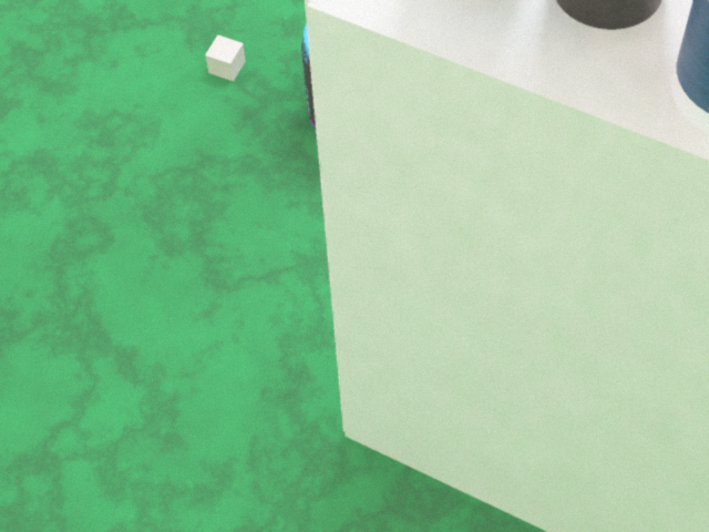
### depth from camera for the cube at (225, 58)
Approx. 146.4 centimeters

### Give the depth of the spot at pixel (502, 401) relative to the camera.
Approx. 104.6 centimeters

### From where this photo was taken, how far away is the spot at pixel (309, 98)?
Approx. 140.9 centimeters

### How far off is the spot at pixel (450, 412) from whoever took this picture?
Approx. 110.9 centimeters

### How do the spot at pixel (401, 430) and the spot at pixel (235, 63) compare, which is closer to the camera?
The spot at pixel (401, 430)

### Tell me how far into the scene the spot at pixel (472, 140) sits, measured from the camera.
Approx. 78.9 centimeters

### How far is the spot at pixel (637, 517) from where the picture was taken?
Approx. 109.4 centimeters

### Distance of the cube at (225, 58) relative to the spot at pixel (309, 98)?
Approx. 11.8 centimeters

